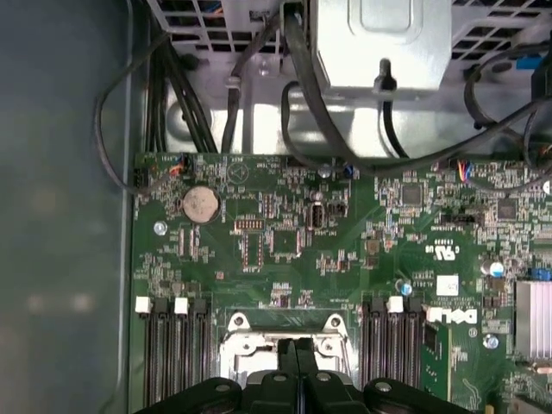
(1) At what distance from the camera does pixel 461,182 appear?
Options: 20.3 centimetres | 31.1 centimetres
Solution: 20.3 centimetres
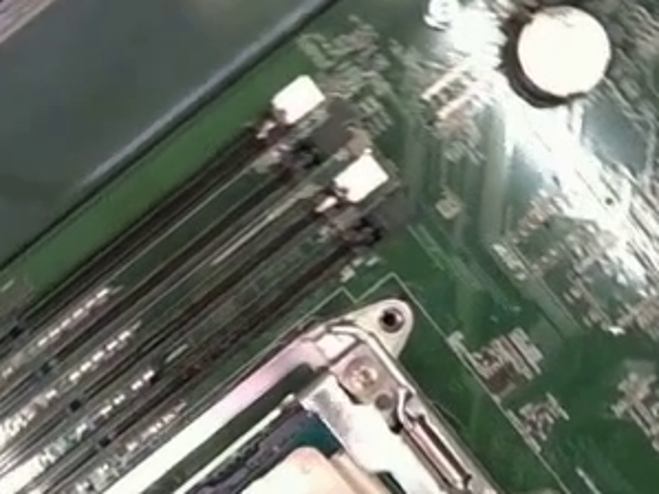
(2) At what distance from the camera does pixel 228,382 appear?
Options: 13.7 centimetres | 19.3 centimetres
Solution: 19.3 centimetres
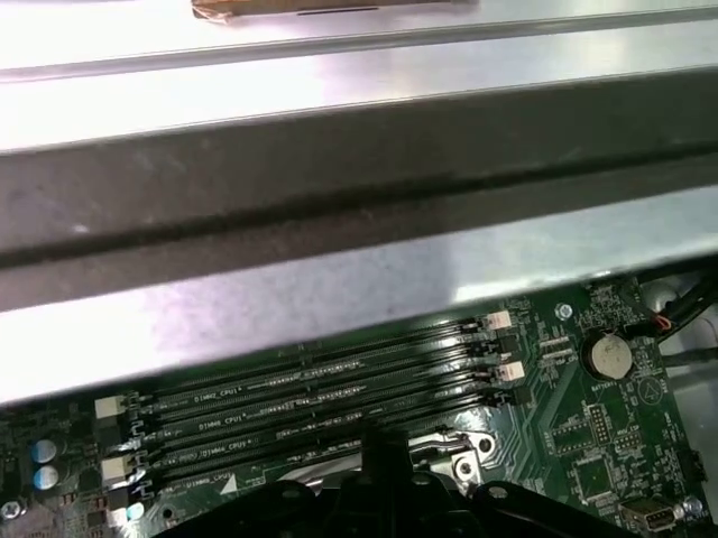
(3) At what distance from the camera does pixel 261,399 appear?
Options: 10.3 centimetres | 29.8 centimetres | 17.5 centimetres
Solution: 17.5 centimetres
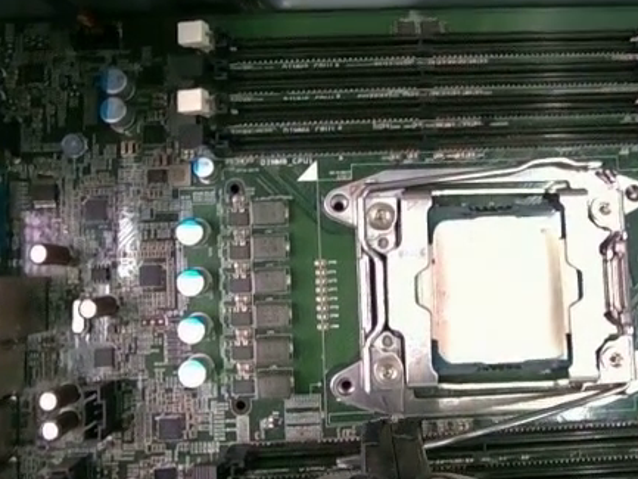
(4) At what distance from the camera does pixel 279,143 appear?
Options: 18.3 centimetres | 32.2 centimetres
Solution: 18.3 centimetres
